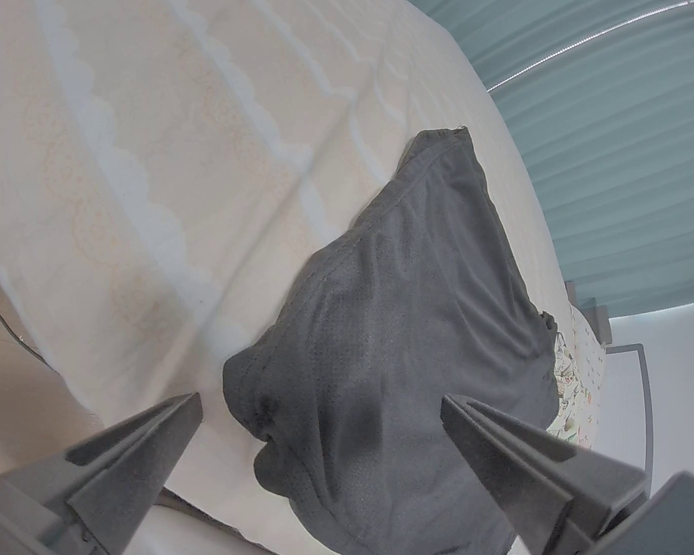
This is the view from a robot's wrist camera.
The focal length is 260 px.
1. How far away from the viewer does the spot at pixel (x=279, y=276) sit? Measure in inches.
about 4.6 in
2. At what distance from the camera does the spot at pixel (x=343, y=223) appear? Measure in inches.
about 6.0 in
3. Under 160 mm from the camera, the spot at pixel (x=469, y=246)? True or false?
false
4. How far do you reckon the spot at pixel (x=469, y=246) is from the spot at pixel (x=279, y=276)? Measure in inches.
about 8.6 in
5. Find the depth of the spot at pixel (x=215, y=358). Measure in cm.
about 9.4 cm
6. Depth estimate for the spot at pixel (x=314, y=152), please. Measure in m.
about 0.145 m
